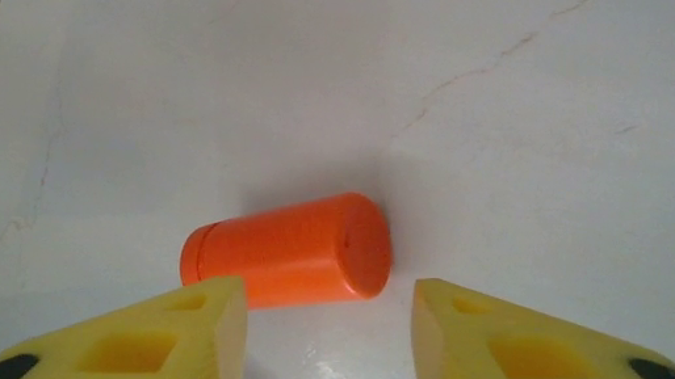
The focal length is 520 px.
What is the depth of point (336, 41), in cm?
31.3
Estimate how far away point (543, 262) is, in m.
0.230
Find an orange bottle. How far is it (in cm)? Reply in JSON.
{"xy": [314, 252], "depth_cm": 23.9}
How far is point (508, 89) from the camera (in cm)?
25.0
